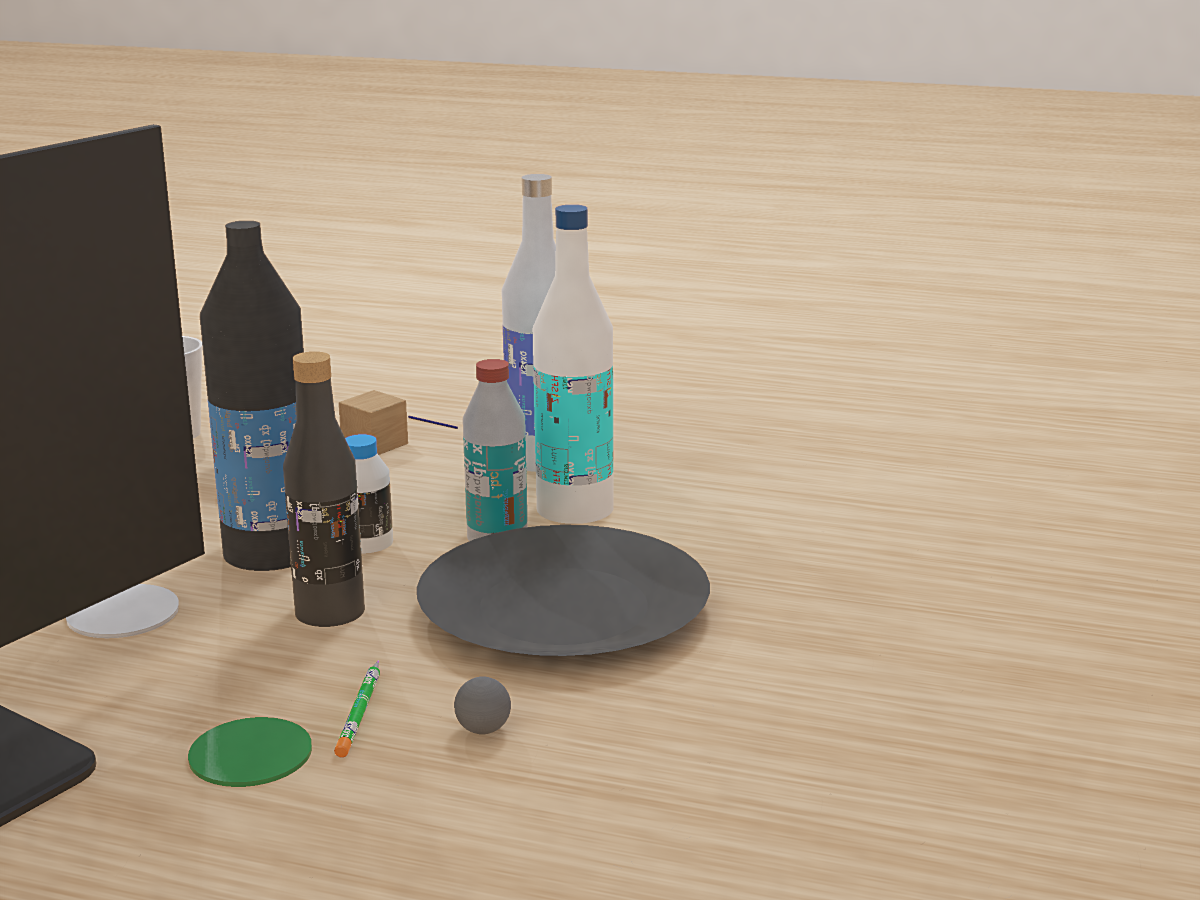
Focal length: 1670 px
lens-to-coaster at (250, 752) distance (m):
1.23
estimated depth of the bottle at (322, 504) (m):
1.38
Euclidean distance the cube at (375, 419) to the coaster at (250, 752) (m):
0.59
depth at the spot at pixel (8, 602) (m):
1.21
